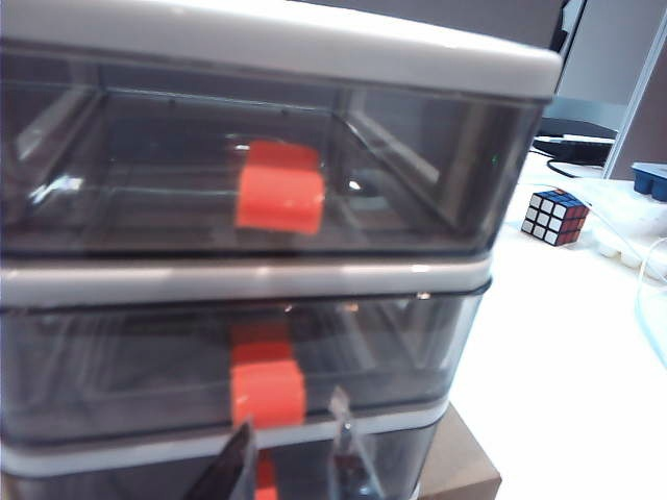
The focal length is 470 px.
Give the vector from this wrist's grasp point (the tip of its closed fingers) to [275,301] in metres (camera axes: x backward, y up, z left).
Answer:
(-0.022, 0.026, 0.007)

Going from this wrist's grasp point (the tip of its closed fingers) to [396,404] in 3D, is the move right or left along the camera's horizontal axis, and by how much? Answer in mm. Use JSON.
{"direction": "right", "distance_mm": 26}

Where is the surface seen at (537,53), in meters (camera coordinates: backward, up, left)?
(-0.115, 0.048, -0.047)

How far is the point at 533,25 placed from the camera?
59.6cm

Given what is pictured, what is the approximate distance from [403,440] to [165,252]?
0.10 m

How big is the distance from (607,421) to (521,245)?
336 millimetres

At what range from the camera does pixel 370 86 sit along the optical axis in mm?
103

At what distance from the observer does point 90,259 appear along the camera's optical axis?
0.10 meters

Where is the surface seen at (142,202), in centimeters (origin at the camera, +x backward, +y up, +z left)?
(-10.4, 1.1, 4.4)

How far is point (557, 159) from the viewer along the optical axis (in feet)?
3.81

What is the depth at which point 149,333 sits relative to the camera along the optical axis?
11.2cm

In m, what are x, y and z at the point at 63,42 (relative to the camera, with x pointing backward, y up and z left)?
(-0.083, 0.037, 0.049)

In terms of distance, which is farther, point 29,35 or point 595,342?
point 595,342

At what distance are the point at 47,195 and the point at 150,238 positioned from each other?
0.071 feet

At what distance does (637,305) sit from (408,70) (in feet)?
1.83

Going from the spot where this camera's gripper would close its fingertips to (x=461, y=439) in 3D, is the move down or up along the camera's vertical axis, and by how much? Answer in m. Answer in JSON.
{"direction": "down", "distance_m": 0.047}

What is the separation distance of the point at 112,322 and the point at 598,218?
72.4cm

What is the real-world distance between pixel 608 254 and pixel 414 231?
64.5 cm

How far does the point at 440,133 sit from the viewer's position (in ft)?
0.38

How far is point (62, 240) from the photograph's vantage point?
0.10 meters

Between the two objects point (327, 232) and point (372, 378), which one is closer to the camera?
point (327, 232)

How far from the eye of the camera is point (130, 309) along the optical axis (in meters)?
0.11

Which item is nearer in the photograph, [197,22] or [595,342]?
[197,22]

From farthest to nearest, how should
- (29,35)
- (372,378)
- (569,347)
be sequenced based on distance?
(569,347) → (372,378) → (29,35)

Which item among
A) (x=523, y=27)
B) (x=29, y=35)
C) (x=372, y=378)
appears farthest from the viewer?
(x=523, y=27)

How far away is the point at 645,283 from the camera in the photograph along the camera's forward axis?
60.5 centimetres

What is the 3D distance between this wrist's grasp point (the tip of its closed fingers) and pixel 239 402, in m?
0.02
